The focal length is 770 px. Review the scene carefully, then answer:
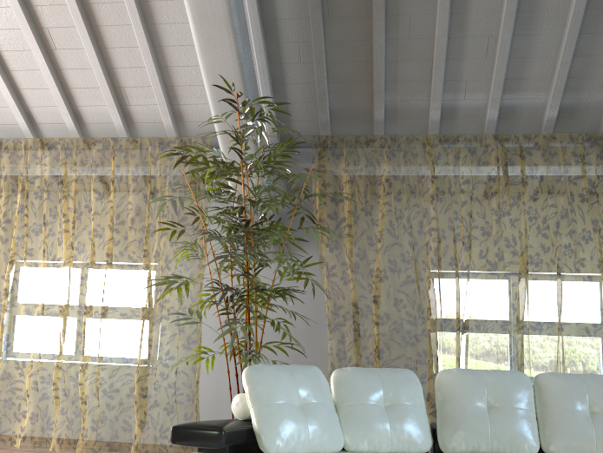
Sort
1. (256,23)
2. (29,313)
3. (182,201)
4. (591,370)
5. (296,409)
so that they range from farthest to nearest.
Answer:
1. (29,313)
2. (591,370)
3. (256,23)
4. (182,201)
5. (296,409)

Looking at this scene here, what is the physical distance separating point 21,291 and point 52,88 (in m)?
9.47

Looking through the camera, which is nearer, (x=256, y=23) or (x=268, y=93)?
(x=256, y=23)

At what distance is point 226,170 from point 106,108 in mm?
1846

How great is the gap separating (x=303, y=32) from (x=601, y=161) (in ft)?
23.4

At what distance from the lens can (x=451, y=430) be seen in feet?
12.5

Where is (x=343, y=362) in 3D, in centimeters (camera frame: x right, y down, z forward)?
(64, 210, 1196)

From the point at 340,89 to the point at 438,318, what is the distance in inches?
233

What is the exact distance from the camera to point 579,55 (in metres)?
5.53

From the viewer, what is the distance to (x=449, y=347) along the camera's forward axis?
37.8ft

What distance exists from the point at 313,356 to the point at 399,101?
232cm

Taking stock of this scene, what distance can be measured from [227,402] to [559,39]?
156 inches

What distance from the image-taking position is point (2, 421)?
1401cm

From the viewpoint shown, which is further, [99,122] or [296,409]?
[99,122]

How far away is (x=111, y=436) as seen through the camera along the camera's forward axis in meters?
13.3

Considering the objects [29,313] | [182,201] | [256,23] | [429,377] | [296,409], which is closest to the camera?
[296,409]

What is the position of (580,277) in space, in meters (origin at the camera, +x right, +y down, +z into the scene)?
(3.91, 0.72, 11.16)

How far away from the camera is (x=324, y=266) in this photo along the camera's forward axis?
11784mm

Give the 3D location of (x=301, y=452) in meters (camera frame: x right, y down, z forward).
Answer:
(0.00, 1.03, 3.53)

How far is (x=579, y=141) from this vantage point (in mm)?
11474

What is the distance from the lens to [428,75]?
5.76 m

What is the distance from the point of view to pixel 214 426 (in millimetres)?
3346

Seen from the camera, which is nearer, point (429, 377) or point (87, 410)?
point (87, 410)
